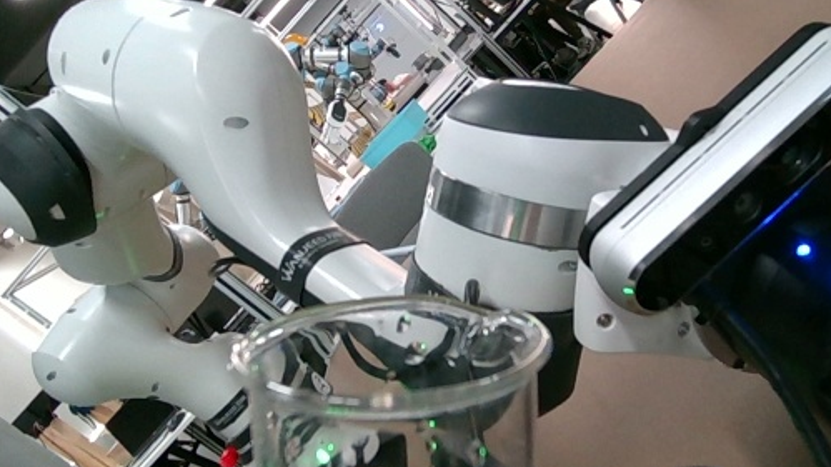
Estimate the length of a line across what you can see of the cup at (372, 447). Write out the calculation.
True size ~ 4.5 cm
Edge pixels: (253, 447), (532, 447)
Apparent size = 532 - 253 = 279 px
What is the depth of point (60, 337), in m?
0.68
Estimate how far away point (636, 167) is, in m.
0.24
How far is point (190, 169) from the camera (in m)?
0.40
